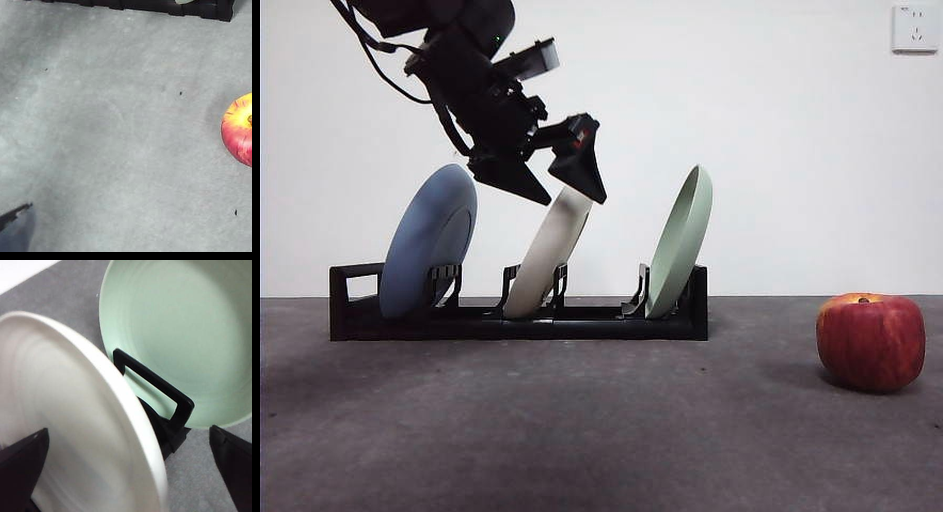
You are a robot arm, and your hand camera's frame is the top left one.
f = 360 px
> Quick sanity check: the spot at pixel x=119, y=213 more than 70 cm out from the camera? Reply YES or NO.
NO
> Give me the direct distance from the spot at pixel x=12, y=198 to the spot at pixel x=105, y=22. Report lengths in cm. Digits only.
28.3
> Using depth, how far is the spot at pixel x=119, y=213 from the spot at pixel x=164, y=199, in cm? Digits only.
5.3
> Tell me how far into the scene the spot at pixel x=164, y=199 sits, measured from the camera. Report lengths in cm. Digits only.
39.5
> How long would a straight line from the spot at pixel x=53, y=65 to the spot at pixel x=50, y=0 be, in cm? Digits only.
13.2
> Which is nearest the camera out of the spot at pixel x=100, y=129 and the spot at pixel x=105, y=22?
spot at pixel x=100, y=129
> In this image, which is closer: the spot at pixel x=12, y=198 or the spot at pixel x=50, y=0?
spot at pixel x=12, y=198
